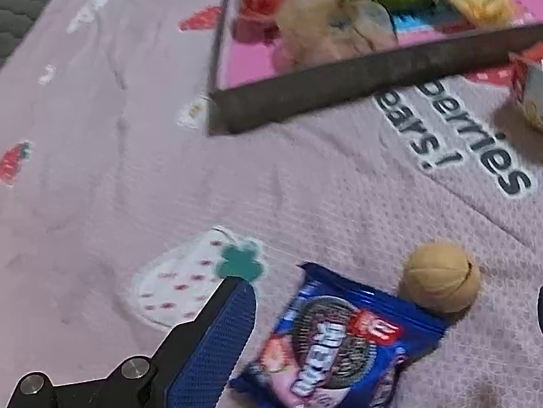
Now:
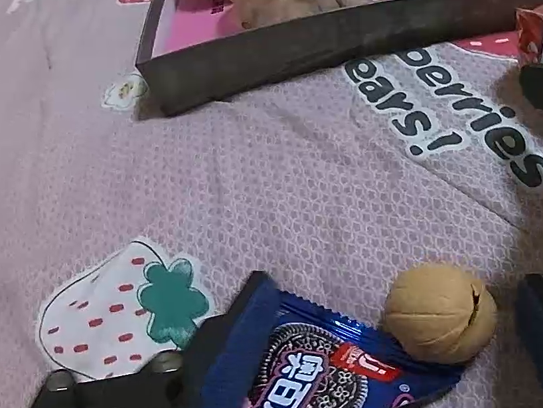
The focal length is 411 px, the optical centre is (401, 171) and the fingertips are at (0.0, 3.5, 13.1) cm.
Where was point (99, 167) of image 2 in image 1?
[178, 173]
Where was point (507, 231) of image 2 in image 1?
[488, 227]
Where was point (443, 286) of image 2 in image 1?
[447, 251]
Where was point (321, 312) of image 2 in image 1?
[345, 284]
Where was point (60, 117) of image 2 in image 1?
[139, 131]
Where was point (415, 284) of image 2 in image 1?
[425, 250]
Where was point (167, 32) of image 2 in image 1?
[228, 63]
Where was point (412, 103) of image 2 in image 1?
[426, 128]
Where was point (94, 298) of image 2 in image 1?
[180, 270]
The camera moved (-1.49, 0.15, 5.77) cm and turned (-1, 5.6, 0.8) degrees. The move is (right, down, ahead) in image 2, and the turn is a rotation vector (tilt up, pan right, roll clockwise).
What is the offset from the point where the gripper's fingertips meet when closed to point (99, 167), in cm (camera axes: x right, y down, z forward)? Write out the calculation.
Match in image 1: (178, 173)
Lens distortion: too large to triangulate
Estimated depth: about 16.7 cm
Right of the camera: about -15.3 cm
Down from the camera: about -0.2 cm
Offset = (right, down, depth) - fingertips = (-15.3, -0.2, 16.7) - (0.0, 3.5, 13.1) = (-15.3, -3.7, 3.6) cm
If I closed now, would that point be between the fingertips? no
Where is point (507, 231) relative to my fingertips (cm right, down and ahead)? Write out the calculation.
Match in image 1: (488, 227)
Lens distortion: small
Without the rotation = (488, 227) rotated by (1, -5.6, -0.8) degrees = (447, 218)
Shift in x = 447 - 507 = -60 px
Pixels from centre = 447 - 401 = 46 px
Depth = (focal length * move right - pixels from centre * move ahead) / shift = (411 * (-1.49) - 46 * 5.77) / (-60) = (-612.39 - 265.42) / (-60) = -877.81 / (-60) = 14.6 cm
Right of the camera: about 3.9 cm
Down from the camera: about 2.2 cm
Offset = (right, down, depth) - fingertips = (3.9, 2.2, 14.6) - (0.0, 3.5, 13.1) = (3.9, -1.3, 1.5) cm
If I closed now, would that point be between the fingertips? no
